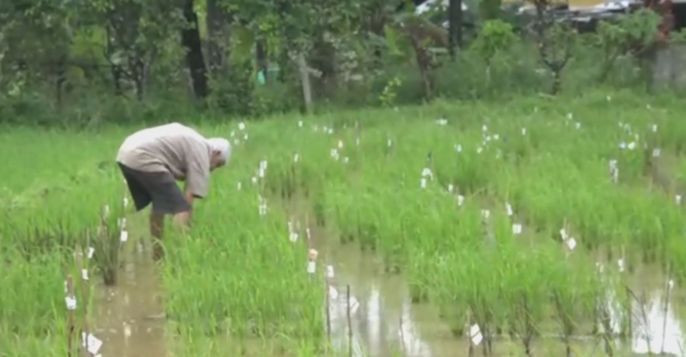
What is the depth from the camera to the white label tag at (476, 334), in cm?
809.4
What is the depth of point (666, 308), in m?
9.32
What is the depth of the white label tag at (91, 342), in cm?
794.9
